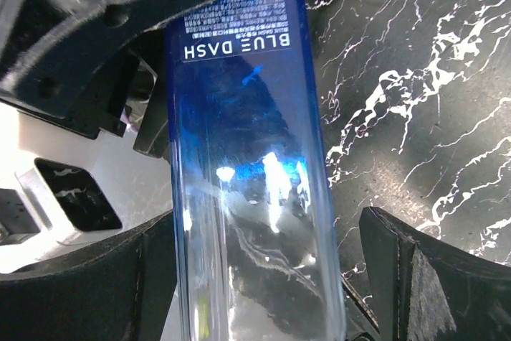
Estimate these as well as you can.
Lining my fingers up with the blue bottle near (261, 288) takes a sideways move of 0.4 cm to the left.
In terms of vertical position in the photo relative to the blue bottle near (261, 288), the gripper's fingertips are further up.
